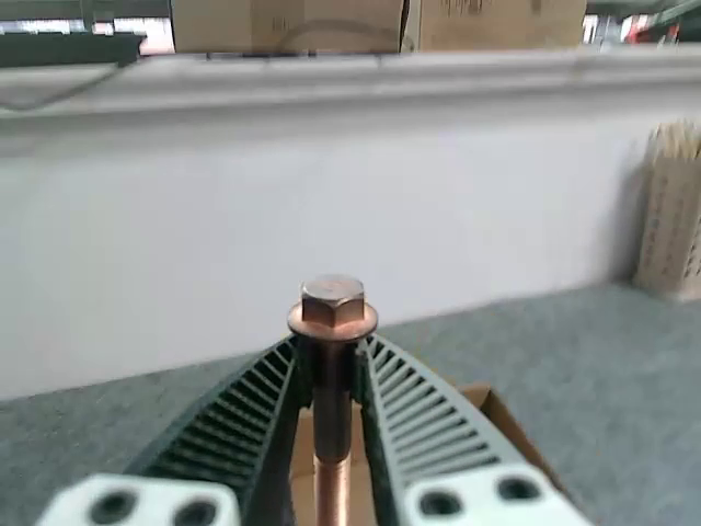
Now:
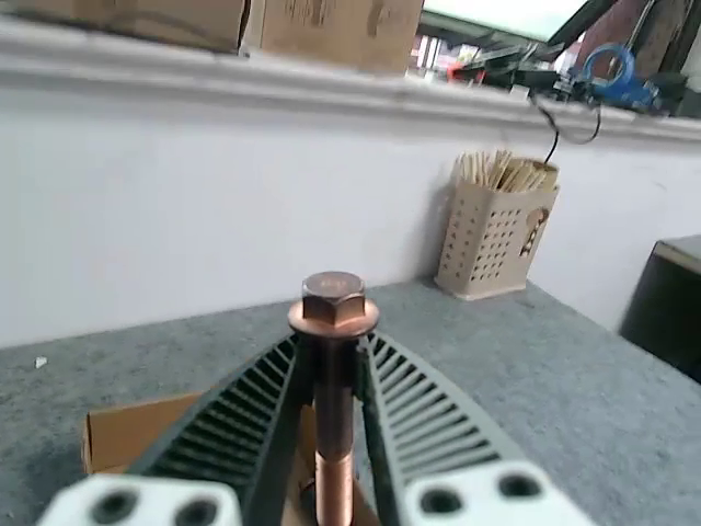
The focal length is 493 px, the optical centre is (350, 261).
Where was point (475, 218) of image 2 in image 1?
[684, 199]
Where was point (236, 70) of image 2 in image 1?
[399, 70]
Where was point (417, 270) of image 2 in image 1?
[612, 268]
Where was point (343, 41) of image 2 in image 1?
[506, 22]
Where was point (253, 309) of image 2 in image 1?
[429, 319]
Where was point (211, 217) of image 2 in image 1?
[382, 226]
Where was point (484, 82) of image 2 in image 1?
[679, 39]
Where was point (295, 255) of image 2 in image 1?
[469, 260]
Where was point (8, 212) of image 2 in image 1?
[206, 236]
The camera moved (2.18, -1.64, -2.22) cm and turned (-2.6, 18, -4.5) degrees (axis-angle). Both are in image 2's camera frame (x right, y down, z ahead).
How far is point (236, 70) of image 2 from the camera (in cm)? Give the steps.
Match in image 1: (399, 70)
Lens distortion: small
Without the rotation = (399, 70) rotated by (2.6, -18, 4.5) degrees = (258, 39)
Disparity in y = 39 − 70 = -31 px
Pixels from centre = 39 − 261 = -222 px
Depth = (focal length × move down − pixels from centre × move ahead) ÷ disparity = (493 × (-1.64) − (-222) × (-2.22)) ÷ (-31) = (-808.52 − 492.84) ÷ (-31) = -1301.36 ÷ (-31) = 42.0 cm
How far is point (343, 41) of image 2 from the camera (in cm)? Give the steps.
Match in image 1: (506, 22)
Lens distortion: small
Without the rotation = (506, 22) rotated by (2.6, -18, 4.5) degrees = (366, 14)
Disparity in y = 14 − 41 = -27 px
Pixels from centre = 14 − 261 = -247 px
Depth = (focal length × move down − pixels from centre × move ahead) ÷ disparity = (493 × (-1.64) − (-247) × (-2.22)) ÷ (-27) = (-808.52 − 548.34) ÷ (-27) = -1356.86 ÷ (-27) = 50.3 cm
